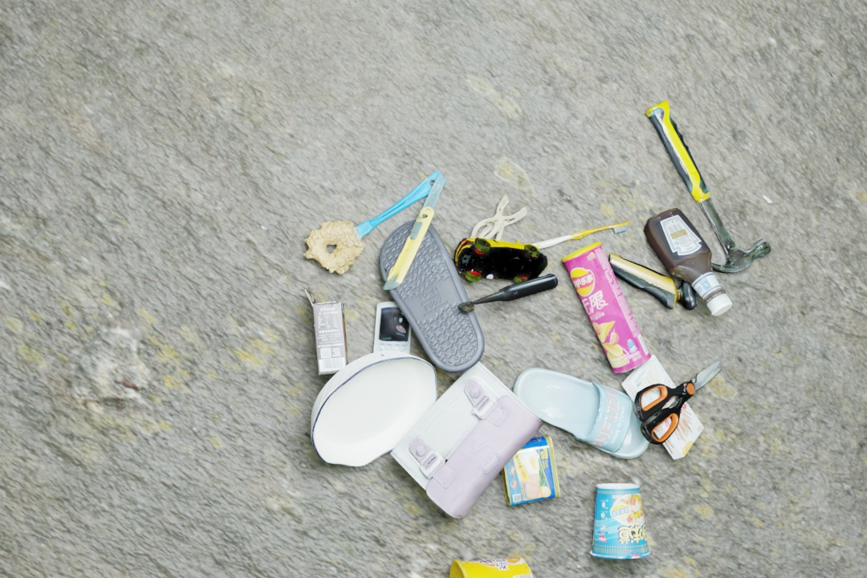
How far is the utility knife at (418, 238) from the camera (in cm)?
115.0
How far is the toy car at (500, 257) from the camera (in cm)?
118.2
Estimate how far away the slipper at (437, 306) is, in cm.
115.3
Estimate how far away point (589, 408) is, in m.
1.162
